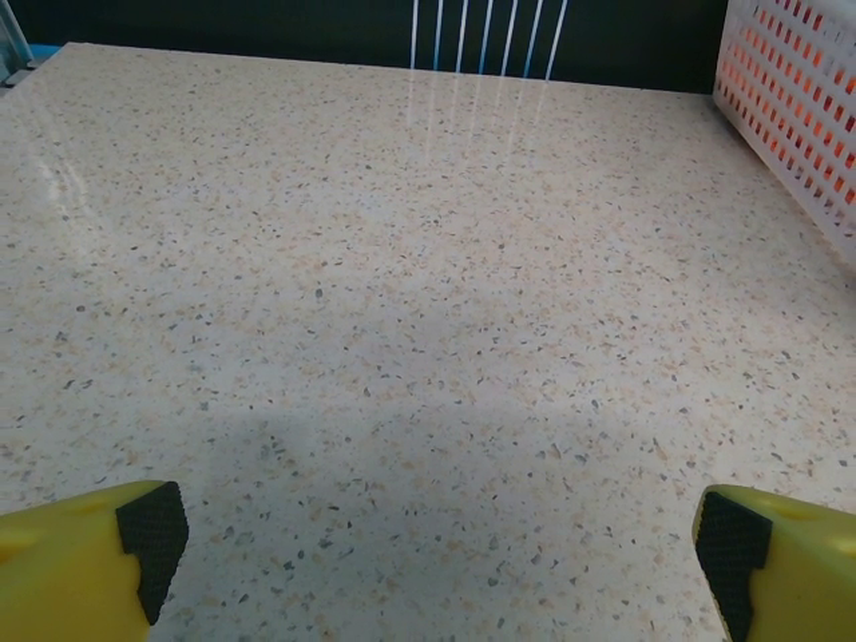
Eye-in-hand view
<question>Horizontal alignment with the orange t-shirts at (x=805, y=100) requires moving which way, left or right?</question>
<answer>right</answer>
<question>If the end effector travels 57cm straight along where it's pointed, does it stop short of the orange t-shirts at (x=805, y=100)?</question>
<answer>no</answer>
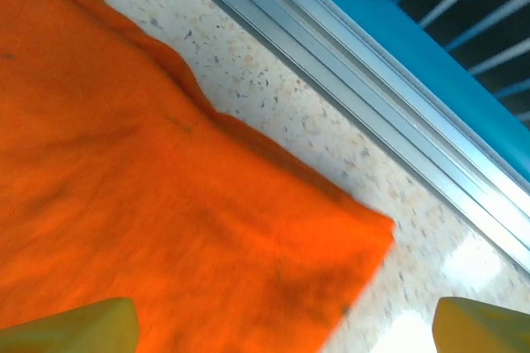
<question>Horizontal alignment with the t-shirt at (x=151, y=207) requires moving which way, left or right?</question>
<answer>left</answer>
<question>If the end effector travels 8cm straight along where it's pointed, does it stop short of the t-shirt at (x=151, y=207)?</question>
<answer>no</answer>
